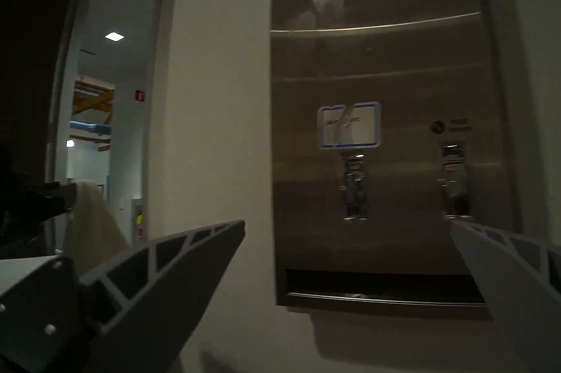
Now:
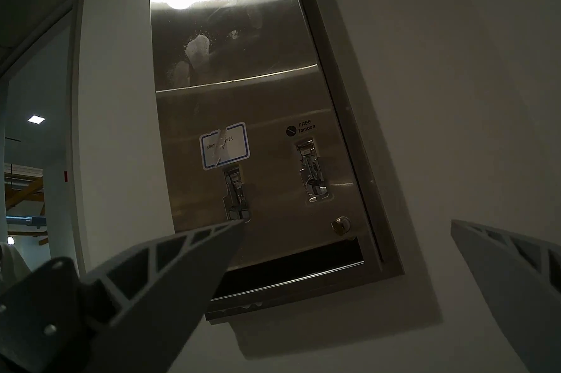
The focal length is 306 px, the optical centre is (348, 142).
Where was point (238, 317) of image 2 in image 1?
[322, 313]
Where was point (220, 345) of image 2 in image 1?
[296, 336]
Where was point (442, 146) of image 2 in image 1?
out of view
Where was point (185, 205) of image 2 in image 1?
[290, 182]
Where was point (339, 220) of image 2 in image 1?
hidden
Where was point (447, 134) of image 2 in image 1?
out of view
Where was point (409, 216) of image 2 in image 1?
hidden
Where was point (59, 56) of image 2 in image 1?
out of view
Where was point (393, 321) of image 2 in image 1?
[502, 365]
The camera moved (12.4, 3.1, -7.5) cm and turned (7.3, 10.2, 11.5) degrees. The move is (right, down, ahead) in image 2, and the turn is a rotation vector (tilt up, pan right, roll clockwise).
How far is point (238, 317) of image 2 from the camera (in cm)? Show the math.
In image 1: (322, 313)
Lens distortion: too large to triangulate
Depth by eye ≈ 45.7 cm
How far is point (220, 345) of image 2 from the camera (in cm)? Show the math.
In image 1: (296, 336)
Lens distortion: too large to triangulate
Depth by eye ≈ 45.7 cm
